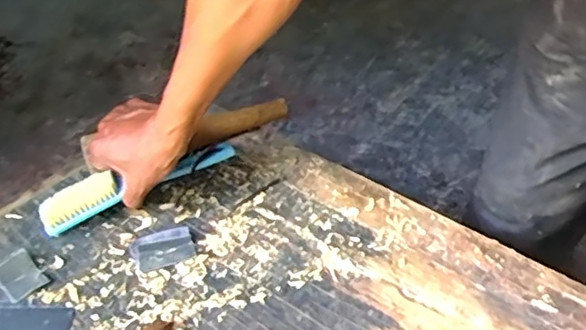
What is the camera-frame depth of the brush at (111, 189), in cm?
71.1
